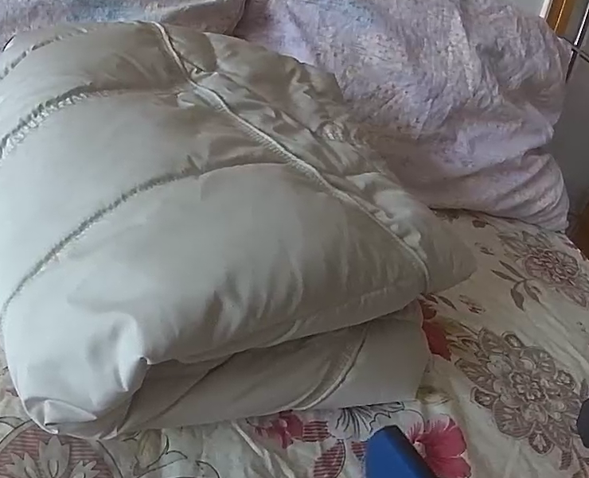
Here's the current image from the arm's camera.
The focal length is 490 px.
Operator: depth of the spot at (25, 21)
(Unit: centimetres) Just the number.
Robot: 36.7
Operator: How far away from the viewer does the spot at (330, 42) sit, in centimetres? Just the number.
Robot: 49.8
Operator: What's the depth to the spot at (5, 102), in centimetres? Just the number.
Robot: 25.0
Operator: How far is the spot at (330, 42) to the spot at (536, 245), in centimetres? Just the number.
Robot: 39.5
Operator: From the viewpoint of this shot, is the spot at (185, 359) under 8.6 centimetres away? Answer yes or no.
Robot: no
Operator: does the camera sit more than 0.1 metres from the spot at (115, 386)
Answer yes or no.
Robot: yes
